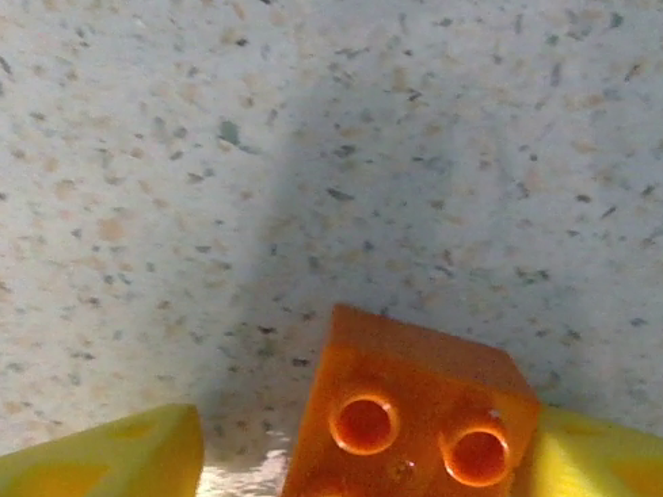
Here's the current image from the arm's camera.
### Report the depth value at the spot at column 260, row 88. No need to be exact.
9 cm.

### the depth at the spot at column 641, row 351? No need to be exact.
9 cm.

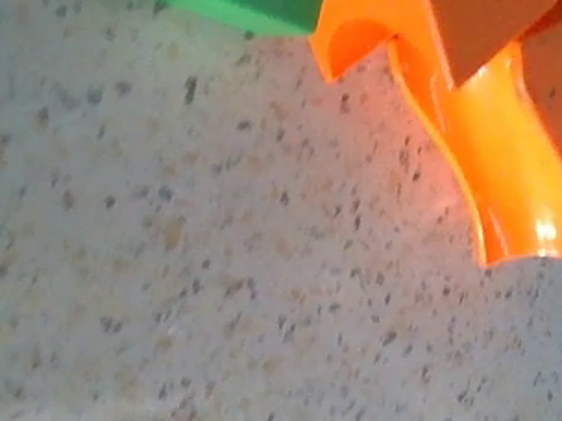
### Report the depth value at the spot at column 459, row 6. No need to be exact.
11 cm.

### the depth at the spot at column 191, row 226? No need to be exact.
13 cm.

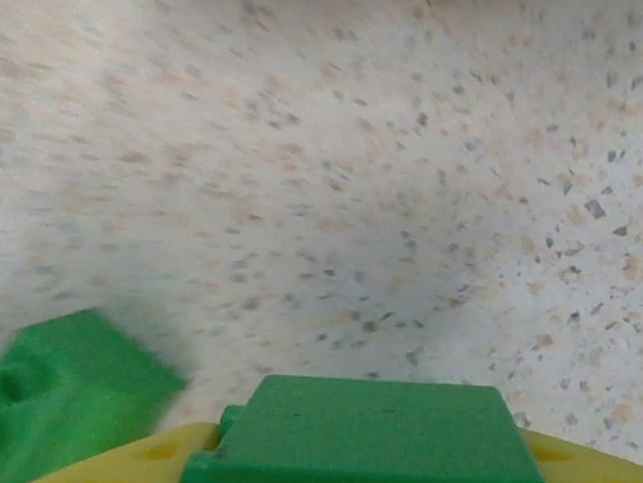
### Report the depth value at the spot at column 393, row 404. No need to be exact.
9 cm.

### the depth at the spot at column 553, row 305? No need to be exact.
13 cm.

